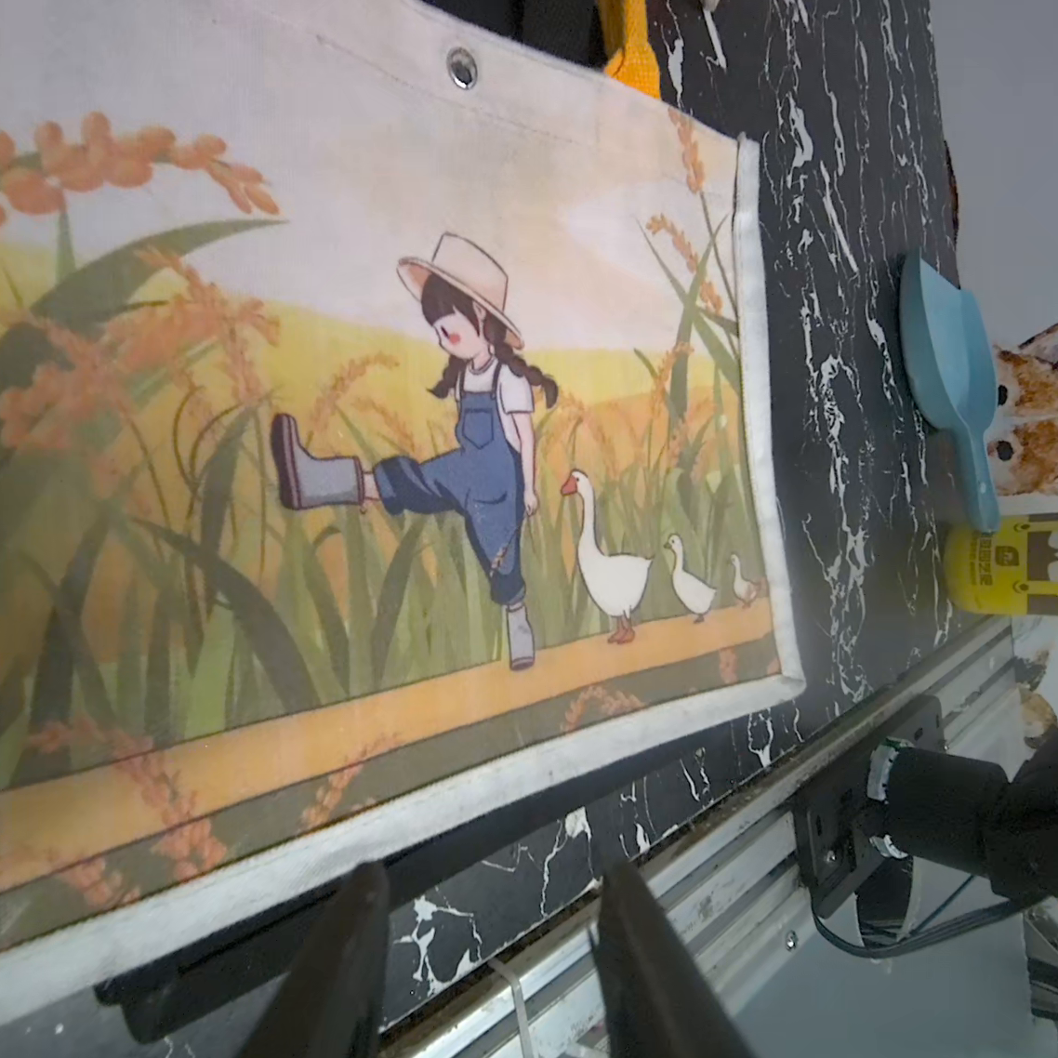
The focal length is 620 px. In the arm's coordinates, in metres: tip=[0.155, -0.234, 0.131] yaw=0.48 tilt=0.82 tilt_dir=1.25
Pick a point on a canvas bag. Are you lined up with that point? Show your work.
Canvas bag: at (211, 697)
Going straight down, the gripper lands at: (284, 759)
Offset right in the image: about -0.020 m
Offset up in the image: about 0.017 m
Image right, in the arm's axes = (cos(yaw), sin(yaw)) = (cos(0.48), sin(0.48)) = (0.887, 0.462)
Image up, in the arm's axes = (-sin(yaw), cos(yaw)) = (-0.462, 0.887)
Move = offset right * image right + offset up * image up = -0.020 * (0.887, 0.462) + 0.017 * (-0.462, 0.887) = (-0.026, 0.006) m
Goal = tip + move = (0.155, -0.234) + (-0.026, 0.006) = (0.129, -0.228) m
Distance to move = sqrt((-0.026)^2 + 0.006^2) = 0.027 m
Lined up (within 0.02 m)? 0.027 >= 0.02, so no
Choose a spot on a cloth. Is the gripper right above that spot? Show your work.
Cloth: at (471, 483)
Going straight down, the gripper lands at: (284, 759)
Offset right in the image: about 0.061 m
Offset up in the image: about 0.076 m
Image right, in the arm's axes = (cos(yaw), sin(yaw)) = (cos(0.48), sin(0.48)) = (0.887, 0.462)
Image up, in the arm's axes = (-sin(yaw), cos(yaw)) = (-0.462, 0.887)
Move = offset right * image right + offset up * image up = 0.061 * (0.887, 0.462) + 0.076 * (-0.462, 0.887) = (0.019, 0.096) m
Goal = tip + move = (0.155, -0.234) + (0.019, 0.096) = (0.174, -0.138) m
Distance to move = sqrt(0.019^2 + 0.096^2) = 0.098 m
Lined up (within 0.02 m)? 0.098 >= 0.02, so no
